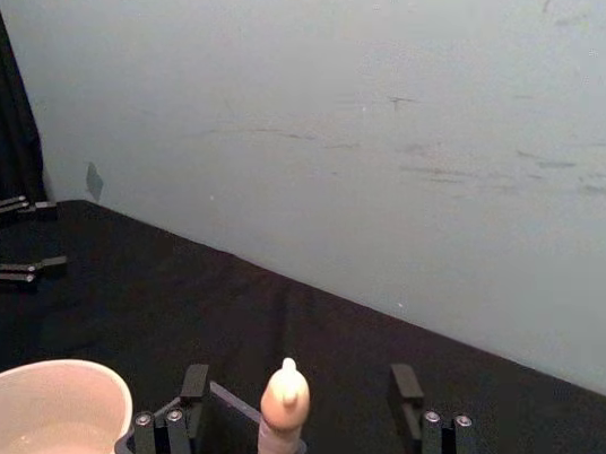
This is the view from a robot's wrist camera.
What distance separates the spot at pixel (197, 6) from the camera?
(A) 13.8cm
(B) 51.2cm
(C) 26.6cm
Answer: B
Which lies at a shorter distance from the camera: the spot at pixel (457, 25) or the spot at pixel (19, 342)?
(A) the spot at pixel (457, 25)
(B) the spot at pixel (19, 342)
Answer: A
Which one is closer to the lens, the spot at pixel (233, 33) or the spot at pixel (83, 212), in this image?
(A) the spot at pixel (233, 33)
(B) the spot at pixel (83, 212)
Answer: A
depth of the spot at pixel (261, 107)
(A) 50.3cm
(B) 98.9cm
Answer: A
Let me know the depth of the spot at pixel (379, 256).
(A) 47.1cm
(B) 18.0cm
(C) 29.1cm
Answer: A
